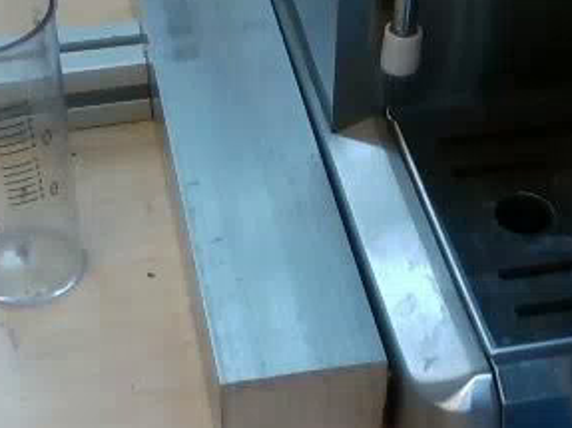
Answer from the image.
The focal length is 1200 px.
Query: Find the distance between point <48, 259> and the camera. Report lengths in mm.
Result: 423 millimeters.
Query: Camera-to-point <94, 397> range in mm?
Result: 404 millimeters.
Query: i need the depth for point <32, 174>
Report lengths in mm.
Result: 391 millimeters.
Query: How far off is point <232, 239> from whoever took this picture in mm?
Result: 385 millimeters.
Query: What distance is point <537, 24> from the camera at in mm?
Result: 407 millimeters.
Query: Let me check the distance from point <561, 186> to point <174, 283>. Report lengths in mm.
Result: 142 millimeters.
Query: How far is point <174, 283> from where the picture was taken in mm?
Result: 441 millimeters.
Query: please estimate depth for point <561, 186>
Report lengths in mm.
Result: 394 millimeters.
